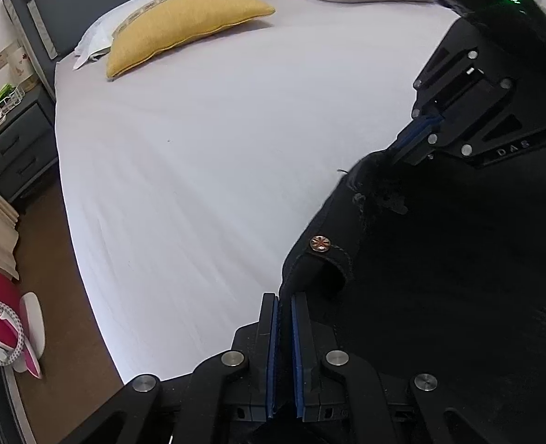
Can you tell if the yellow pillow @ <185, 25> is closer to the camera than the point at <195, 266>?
No.

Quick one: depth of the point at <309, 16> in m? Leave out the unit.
0.68

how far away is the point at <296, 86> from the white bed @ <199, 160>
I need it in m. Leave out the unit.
0.20

